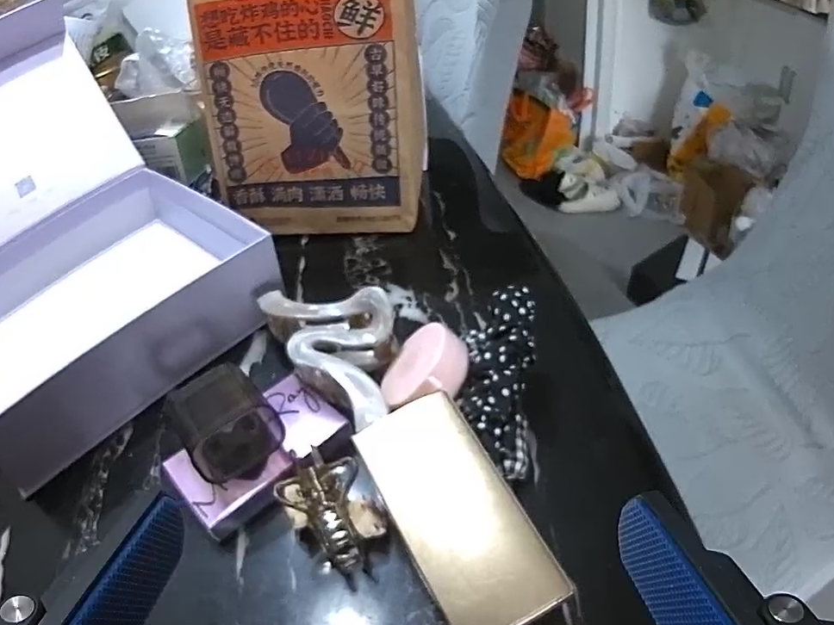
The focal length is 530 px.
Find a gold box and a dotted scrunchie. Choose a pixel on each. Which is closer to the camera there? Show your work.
Gold box: at (474, 535), depth ≈ 18.5 cm
Dotted scrunchie: at (504, 371), depth ≈ 24.8 cm
Compare the depths: 18.5 < 24.8
Answer: gold box
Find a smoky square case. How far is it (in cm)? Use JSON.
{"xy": [228, 431], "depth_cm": 22.0}
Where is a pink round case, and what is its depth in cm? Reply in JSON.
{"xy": [426, 362], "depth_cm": 25.6}
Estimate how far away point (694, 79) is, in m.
1.613
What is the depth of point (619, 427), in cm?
26.6
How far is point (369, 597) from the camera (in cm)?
21.1
